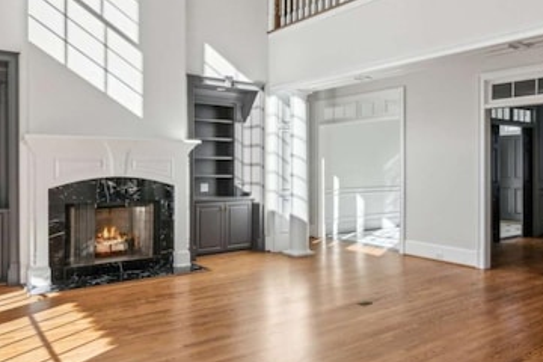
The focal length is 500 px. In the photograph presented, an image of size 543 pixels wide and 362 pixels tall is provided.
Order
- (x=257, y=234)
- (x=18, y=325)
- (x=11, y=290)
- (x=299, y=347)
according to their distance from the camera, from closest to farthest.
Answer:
(x=299, y=347) → (x=18, y=325) → (x=11, y=290) → (x=257, y=234)

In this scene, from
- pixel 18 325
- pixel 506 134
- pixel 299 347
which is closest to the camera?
pixel 299 347

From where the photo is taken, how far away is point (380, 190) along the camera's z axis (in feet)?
35.3

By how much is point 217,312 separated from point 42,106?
3.26 m

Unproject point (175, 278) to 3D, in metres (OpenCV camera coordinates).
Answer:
(-1.19, 1.21, 6.27)

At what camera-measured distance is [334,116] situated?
8901 mm

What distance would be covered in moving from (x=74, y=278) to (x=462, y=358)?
4514mm

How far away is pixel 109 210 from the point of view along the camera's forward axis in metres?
6.47

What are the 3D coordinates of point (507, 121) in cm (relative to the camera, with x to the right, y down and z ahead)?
(421, -107, 871)

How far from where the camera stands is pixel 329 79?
21.9 ft

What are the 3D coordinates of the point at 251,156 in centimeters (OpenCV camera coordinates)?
(-32, -41, 804)

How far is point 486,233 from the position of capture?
652cm

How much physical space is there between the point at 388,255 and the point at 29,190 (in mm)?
4989

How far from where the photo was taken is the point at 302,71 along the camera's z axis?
23.5ft

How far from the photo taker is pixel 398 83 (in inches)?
301

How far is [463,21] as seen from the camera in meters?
4.84

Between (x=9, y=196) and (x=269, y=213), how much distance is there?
3710mm

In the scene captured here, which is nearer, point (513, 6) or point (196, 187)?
point (513, 6)

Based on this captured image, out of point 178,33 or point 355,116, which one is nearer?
point 178,33

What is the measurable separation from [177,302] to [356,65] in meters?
3.49

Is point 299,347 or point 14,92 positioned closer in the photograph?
point 299,347

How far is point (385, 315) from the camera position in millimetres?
4536

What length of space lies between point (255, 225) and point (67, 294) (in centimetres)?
328
